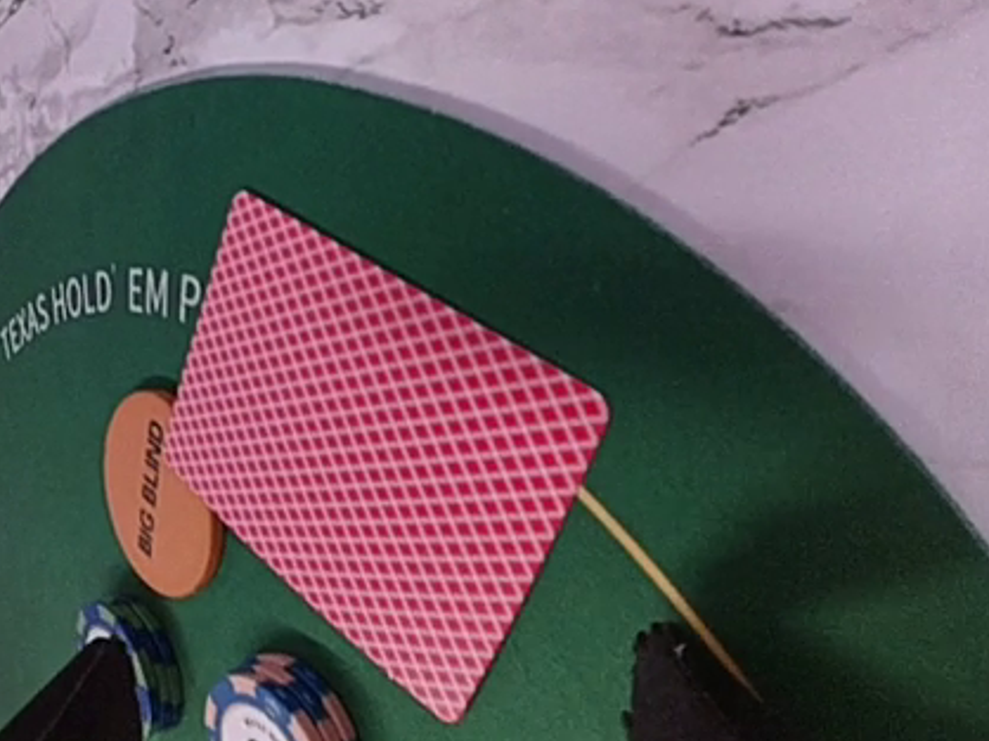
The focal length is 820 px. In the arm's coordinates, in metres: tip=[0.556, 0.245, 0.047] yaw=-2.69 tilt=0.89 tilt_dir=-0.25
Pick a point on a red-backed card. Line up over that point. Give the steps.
Red-backed card: pixel (389, 450)
Where the gripper would land: (515, 621)
Offset right in the image ≈ -0.024 m
Offset up in the image ≈ 0.025 m
Image right, in the arm's axes = (cos(yaw), sin(yaw)) = (cos(-2.69), sin(-2.69)) = (-0.900, -0.436)
Image up, in the arm's axes = (-sin(yaw), cos(yaw)) = (0.436, -0.900)
Move = offset right × image right + offset up × image up = -0.024 × (-0.900, -0.436) + 0.025 × (0.436, -0.900) = (0.033, -0.012) m
New position = tip + move = (0.556, 0.245) + (0.033, -0.012) = (0.589, 0.233) m
Length of the move = √(0.033² + (-0.012)²) = 0.035 m
Lined up before the move (within 0.02 m)? 0.035 ≥ 0.02, so no
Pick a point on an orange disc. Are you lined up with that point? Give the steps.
Orange disc: pixel (169, 533)
Where the gripper would land: (515, 621)
Offset right in the image ≈ -0.091 m
Offset up in the image ≈ -0.002 m
Image right, in the arm's axes = (cos(yaw), sin(yaw)) = (cos(-2.69), sin(-2.69)) = (-0.900, -0.436)
Image up, in the arm's axes = (-sin(yaw), cos(yaw)) = (0.436, -0.900)
Move = offset right × image right + offset up × image up = -0.091 × (-0.900, -0.436) + (-0.002) × (0.436, -0.900) = (0.081, 0.041) m
New position = tip + move = (0.556, 0.245) + (0.081, 0.041) = (0.637, 0.286) m
Length of the move = √(0.081² + 0.041²) = 0.091 m
Lined up (within 0.02 m)? 0.091 ≥ 0.02, so no
